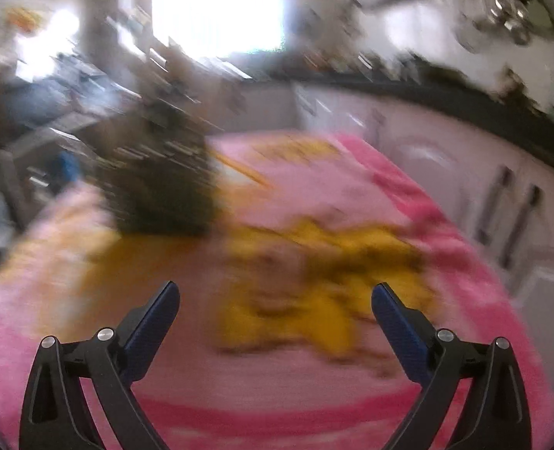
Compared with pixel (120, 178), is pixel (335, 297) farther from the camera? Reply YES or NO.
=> NO
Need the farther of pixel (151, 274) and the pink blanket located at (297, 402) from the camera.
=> pixel (151, 274)
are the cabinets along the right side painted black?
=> no, they're whitish
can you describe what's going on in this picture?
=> it's a blurry view of what looks like a kitchen, with a pink and yellow cloth spread over a surface in the middle and a dark container standing on it. pale cabinets with a dark countertop run along the right, and bright light comes in at the back. two dark gripper fingers with bluish pads reach in from the bottom, and they aren't holding anything.
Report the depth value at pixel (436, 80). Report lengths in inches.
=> about 23.7 inches
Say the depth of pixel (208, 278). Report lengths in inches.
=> about 8.8 inches
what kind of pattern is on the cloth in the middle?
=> a yellow, flower-like design on pink
